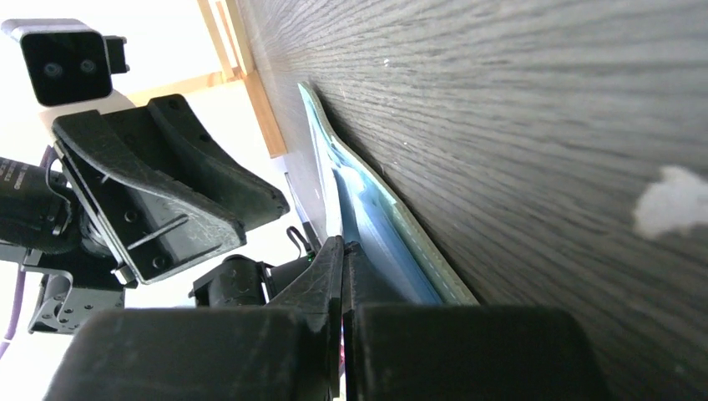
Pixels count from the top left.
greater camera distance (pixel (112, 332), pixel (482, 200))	Pixel (482, 200)
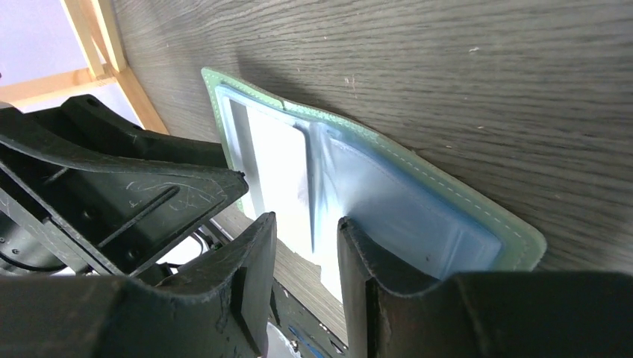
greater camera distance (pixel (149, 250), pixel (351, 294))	Pixel (149, 250)
